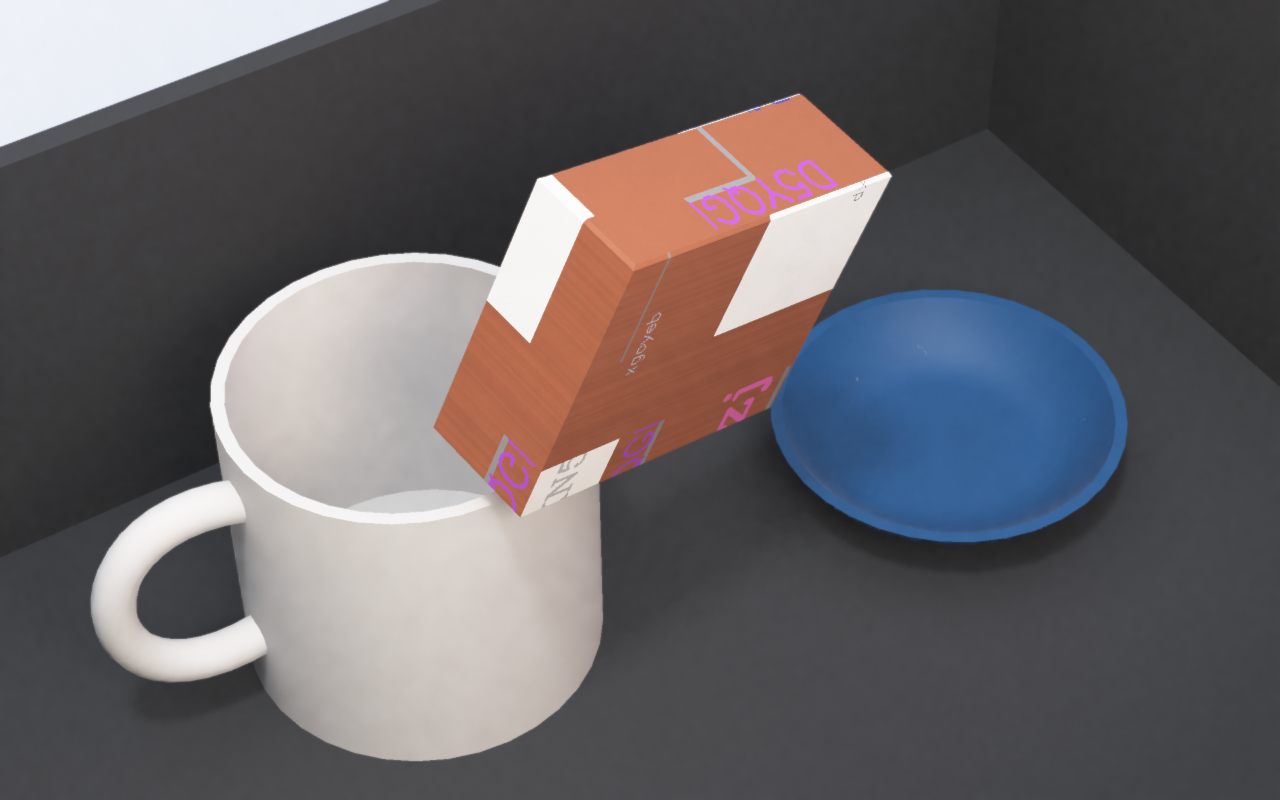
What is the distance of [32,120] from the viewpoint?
2.737ft

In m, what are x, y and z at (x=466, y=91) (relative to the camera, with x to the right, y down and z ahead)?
(-0.043, -0.076, 0.698)

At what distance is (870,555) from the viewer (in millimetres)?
706

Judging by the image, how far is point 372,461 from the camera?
70.7cm

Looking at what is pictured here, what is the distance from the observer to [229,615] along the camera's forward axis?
69.4cm

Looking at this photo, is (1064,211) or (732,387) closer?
(732,387)

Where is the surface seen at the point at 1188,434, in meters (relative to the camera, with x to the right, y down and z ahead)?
(0.142, 0.009, 0.735)

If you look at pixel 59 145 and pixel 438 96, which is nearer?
pixel 59 145

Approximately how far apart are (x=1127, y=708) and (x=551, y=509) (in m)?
0.150

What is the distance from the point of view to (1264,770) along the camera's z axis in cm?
65.8

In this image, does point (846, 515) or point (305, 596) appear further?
point (846, 515)

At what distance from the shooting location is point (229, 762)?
66.2cm

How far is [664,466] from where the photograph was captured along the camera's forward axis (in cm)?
72.9

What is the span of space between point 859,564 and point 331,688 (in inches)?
5.44

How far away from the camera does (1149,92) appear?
746mm

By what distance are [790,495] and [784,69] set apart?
0.118m

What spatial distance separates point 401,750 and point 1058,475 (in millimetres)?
182
